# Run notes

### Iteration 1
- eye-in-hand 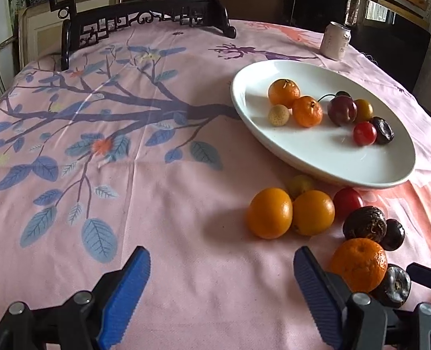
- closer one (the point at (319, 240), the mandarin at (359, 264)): the mandarin at (359, 264)

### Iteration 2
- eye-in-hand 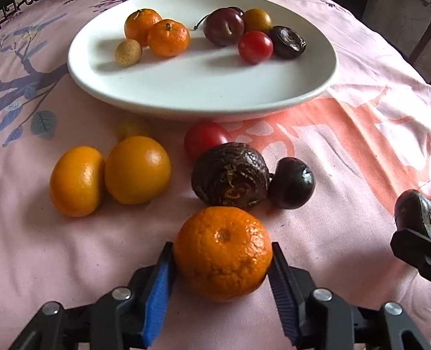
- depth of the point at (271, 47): 7.7 in
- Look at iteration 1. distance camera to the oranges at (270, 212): 6.7 in
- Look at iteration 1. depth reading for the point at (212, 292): 6.1 in
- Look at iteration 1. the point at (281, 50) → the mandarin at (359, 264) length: 18.6 in
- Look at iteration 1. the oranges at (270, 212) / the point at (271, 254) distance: 1.4 in
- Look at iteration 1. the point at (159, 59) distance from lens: 15.0 in
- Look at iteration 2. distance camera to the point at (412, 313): 3.9 in
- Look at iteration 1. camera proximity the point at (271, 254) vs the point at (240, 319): the point at (240, 319)
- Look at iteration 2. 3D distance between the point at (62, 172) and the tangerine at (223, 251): 3.6 in
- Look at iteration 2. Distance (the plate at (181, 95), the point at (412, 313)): 8.9 in
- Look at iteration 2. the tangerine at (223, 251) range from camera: 3.7 in
